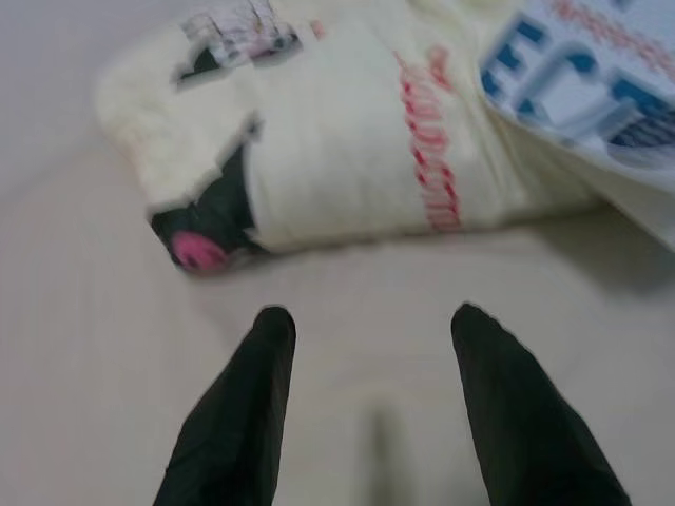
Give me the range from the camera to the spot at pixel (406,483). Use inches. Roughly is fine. 8in.
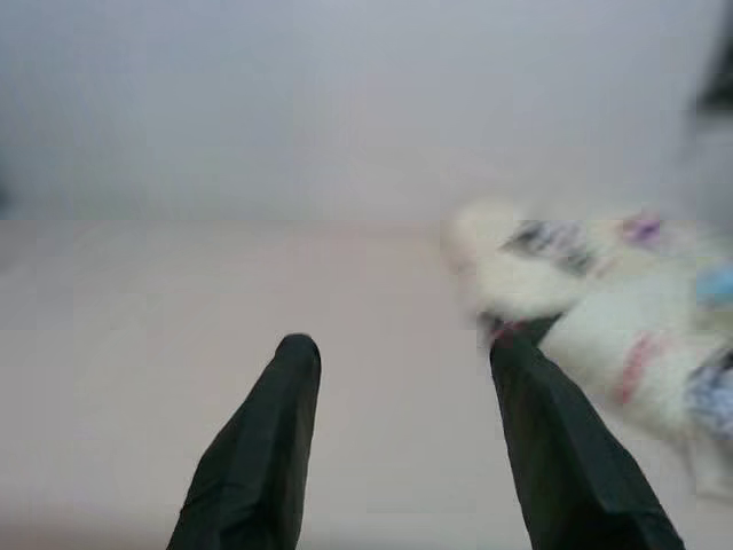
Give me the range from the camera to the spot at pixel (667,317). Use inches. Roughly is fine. 26in.
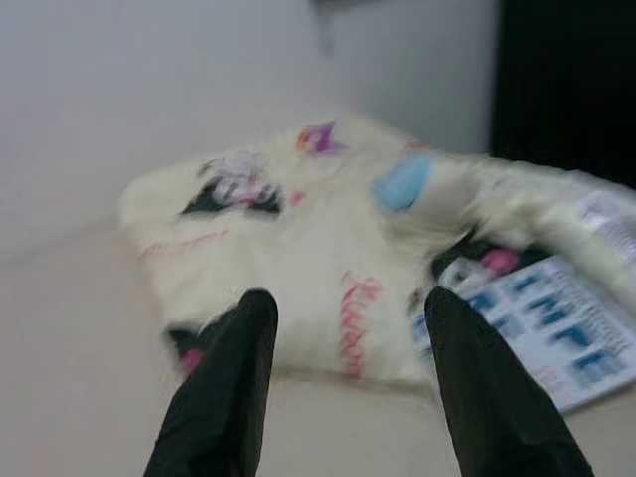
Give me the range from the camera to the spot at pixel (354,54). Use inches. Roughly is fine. 36in.
